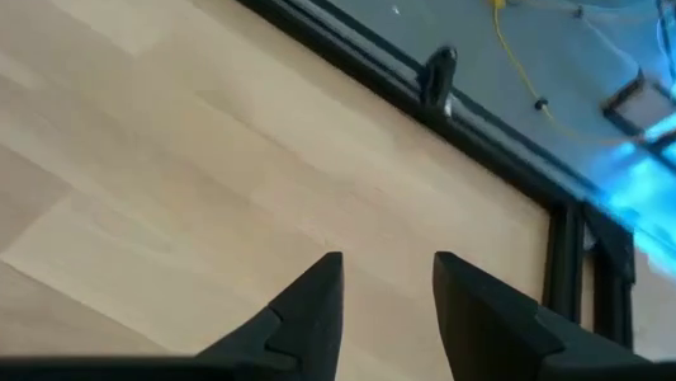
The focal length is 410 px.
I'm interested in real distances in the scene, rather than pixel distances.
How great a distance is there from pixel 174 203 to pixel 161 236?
0.020 meters

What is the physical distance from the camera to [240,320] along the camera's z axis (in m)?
0.217

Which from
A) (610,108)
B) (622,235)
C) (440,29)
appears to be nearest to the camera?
(622,235)

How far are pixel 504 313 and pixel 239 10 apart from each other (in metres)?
0.310

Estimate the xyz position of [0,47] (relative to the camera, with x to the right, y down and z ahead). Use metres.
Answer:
(-0.185, -0.078, 0.233)

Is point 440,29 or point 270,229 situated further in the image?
point 440,29

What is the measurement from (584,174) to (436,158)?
1.899m

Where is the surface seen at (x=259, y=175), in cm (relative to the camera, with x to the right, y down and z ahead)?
(-4.9, -0.9, 26.0)

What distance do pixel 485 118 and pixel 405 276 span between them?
166.3cm

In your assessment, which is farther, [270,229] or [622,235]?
[622,235]

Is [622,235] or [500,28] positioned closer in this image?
[622,235]

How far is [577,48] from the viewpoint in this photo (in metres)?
2.444

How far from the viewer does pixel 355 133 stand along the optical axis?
0.307 metres

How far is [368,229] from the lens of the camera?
27.5cm

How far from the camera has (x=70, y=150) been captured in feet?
0.732

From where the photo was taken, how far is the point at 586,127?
2082 mm

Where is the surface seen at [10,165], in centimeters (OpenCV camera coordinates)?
(-16.2, -1.2, 20.9)

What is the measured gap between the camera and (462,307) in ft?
0.274

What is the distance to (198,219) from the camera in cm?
23.3

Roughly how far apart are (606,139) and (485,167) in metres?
2.203

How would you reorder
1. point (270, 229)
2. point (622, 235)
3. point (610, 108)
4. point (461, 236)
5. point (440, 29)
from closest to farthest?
1. point (270, 229)
2. point (461, 236)
3. point (622, 235)
4. point (440, 29)
5. point (610, 108)

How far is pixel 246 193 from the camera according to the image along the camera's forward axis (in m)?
0.252

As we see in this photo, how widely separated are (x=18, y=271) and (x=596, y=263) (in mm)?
400
